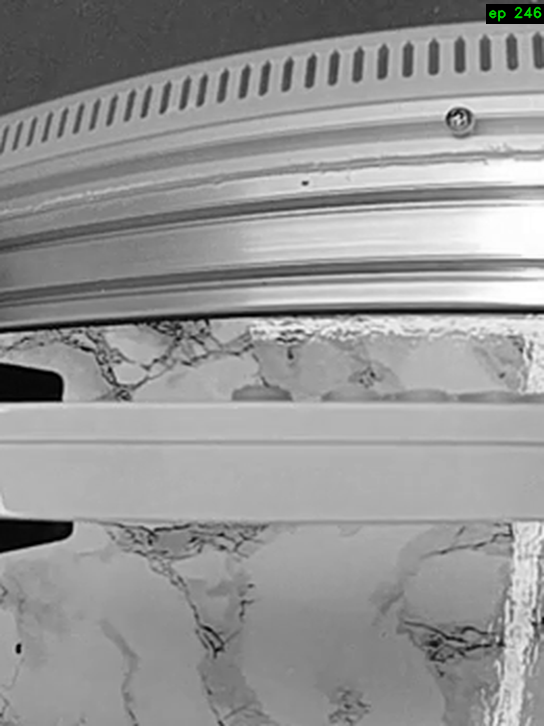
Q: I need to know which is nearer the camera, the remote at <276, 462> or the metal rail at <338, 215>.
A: the remote
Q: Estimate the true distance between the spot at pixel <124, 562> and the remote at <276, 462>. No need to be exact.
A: 222 mm
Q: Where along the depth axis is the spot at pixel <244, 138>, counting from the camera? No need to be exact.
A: 299 mm
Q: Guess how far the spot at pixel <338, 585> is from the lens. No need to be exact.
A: 243 mm
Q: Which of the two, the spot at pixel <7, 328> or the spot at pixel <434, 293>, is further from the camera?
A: the spot at pixel <7, 328>
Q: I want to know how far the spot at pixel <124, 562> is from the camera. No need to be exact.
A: 282 mm
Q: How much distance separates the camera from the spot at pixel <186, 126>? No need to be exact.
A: 314 mm
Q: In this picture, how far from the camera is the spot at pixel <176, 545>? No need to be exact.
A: 273 mm
